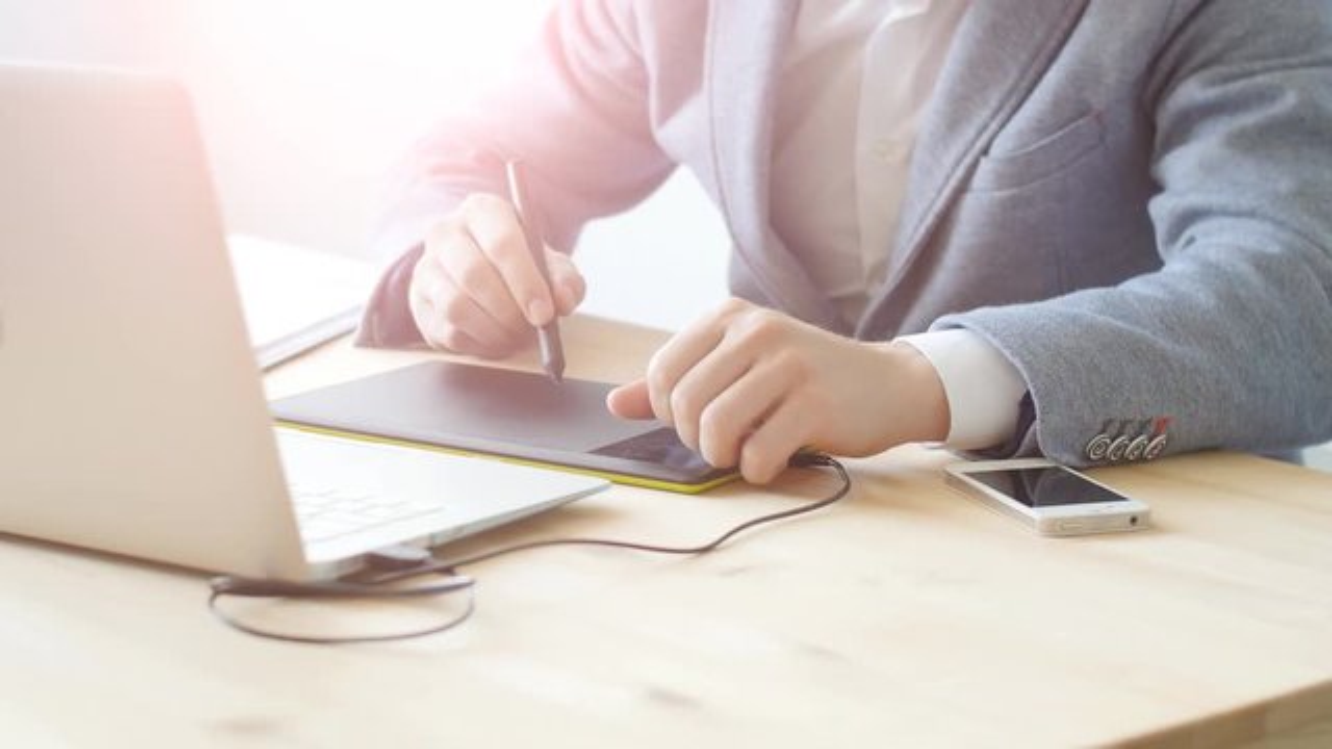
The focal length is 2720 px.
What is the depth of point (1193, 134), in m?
1.750
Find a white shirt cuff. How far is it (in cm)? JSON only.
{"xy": [972, 385], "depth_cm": 152.4}
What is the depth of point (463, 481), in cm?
141.2
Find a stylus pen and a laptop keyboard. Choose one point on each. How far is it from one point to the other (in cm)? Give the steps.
Stylus pen: at (540, 256), depth ≈ 176.2 cm
Laptop keyboard: at (350, 510), depth ≈ 134.9 cm
Gap across the image ≈ 16.2 cm
Depth gap = 176.2 − 134.9 = 41.3 cm
Distance = √(gap across the image² + depth gap²) = √(16.2² + 41.3²) = 44.4 cm
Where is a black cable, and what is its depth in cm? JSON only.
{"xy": [458, 579], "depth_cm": 128.3}
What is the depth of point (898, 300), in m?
1.910
